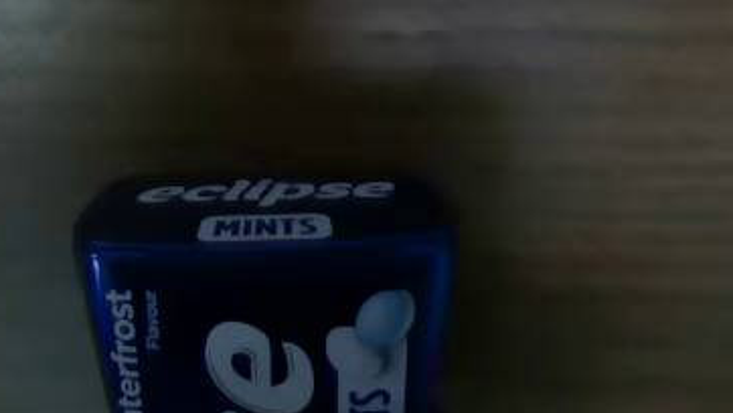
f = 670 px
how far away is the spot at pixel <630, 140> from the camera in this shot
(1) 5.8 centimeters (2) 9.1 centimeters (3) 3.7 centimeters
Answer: (2)
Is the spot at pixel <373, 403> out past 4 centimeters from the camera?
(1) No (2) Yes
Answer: (2)
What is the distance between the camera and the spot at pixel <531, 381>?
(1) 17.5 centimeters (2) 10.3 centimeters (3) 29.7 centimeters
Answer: (2)
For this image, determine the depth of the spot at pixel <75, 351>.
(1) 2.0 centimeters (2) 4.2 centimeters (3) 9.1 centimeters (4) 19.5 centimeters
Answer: (3)
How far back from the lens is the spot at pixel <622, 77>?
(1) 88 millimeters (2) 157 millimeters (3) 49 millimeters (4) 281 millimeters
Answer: (1)
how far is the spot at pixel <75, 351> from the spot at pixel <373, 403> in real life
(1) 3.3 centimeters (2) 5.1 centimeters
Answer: (2)
